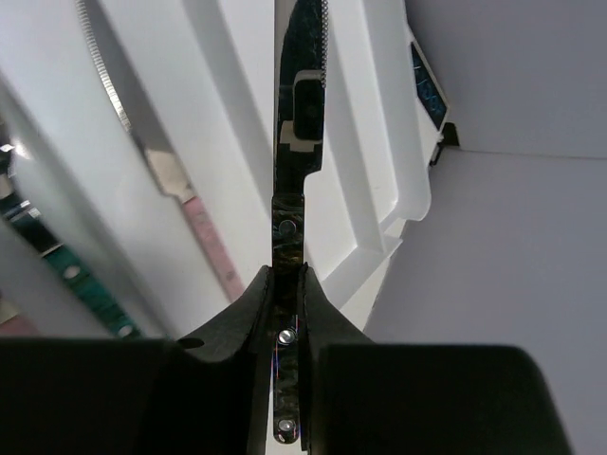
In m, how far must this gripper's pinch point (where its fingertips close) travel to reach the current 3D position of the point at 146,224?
0.103

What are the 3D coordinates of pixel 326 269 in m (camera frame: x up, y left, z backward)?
(-0.032, -0.020, -0.332)

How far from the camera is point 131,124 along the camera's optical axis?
192mm

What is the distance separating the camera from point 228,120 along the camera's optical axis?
0.232 meters

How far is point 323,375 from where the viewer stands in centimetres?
3.3

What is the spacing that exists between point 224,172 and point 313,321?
0.554 ft

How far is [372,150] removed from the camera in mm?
348

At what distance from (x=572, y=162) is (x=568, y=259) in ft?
0.367

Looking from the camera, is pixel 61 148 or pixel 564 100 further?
pixel 564 100

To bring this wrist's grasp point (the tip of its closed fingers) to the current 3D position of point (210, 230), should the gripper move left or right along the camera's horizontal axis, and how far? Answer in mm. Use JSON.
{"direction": "left", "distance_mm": 53}

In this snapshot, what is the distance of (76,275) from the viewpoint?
18.5 centimetres

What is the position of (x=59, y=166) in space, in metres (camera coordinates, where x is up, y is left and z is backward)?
(0.031, 0.114, -0.172)

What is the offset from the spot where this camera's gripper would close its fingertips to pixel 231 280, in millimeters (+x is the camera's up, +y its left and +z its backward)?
(-16, 43, -107)

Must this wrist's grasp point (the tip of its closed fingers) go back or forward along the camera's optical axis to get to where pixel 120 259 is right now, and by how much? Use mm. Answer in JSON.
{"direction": "forward", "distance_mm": 51}

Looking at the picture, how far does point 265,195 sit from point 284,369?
0.155m

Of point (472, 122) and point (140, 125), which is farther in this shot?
point (472, 122)

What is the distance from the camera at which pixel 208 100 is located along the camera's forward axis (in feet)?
0.722

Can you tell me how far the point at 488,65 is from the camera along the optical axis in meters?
0.363

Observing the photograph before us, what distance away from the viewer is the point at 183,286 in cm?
23.2

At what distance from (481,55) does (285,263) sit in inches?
13.66

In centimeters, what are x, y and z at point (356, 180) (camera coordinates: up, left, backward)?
(4.4, -4.4, -31.1)

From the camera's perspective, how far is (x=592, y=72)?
31.3 cm

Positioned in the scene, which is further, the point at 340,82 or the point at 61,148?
the point at 340,82

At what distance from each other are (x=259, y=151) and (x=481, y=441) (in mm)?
233

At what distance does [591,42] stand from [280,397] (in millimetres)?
357

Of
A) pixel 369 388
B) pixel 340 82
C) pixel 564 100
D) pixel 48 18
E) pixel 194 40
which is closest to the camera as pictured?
pixel 369 388

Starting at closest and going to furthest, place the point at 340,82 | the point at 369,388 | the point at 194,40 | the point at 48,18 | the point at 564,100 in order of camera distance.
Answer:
the point at 369,388
the point at 48,18
the point at 194,40
the point at 340,82
the point at 564,100
